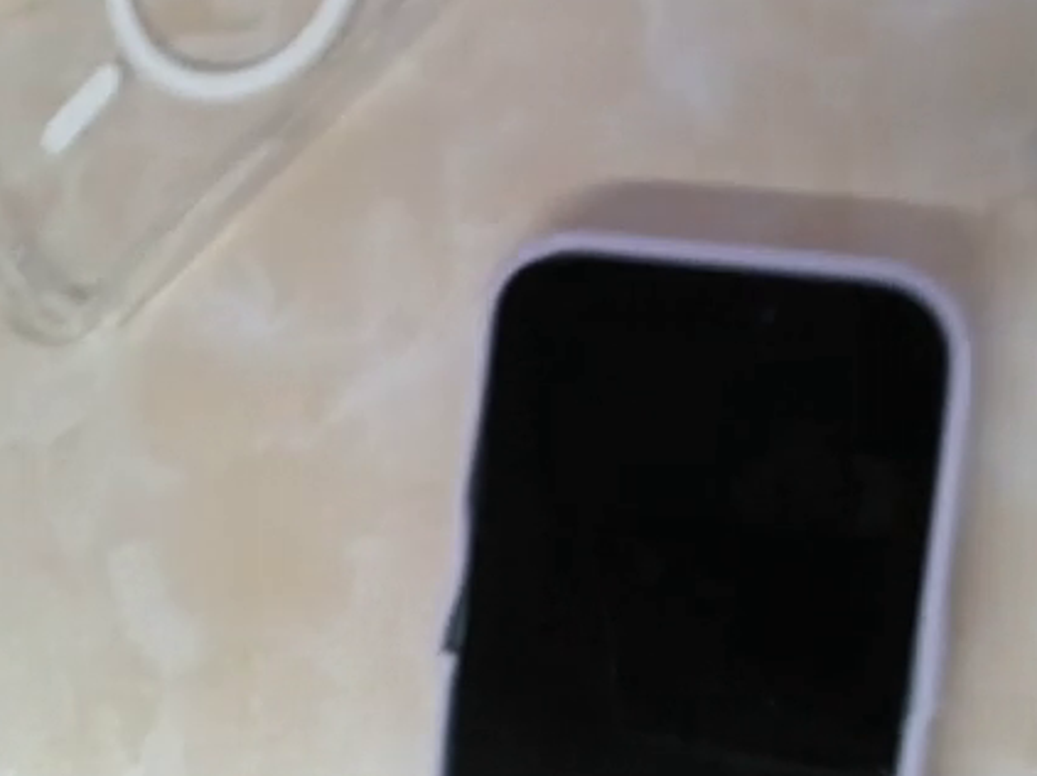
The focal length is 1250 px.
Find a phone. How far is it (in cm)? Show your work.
Location: (701, 627)
Edges: (471, 518), (948, 560)
Size in pixels = sqrt((948 - 471)**2 + (560 - 518)**2) = 479 px
Actual size ~ 7.2 cm
Depth = focal length * actual size / size in pixels = 1250 * 7.2 / 479 = 18.8 cm
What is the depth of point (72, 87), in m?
0.231
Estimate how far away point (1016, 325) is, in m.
0.184
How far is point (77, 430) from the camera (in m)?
0.224
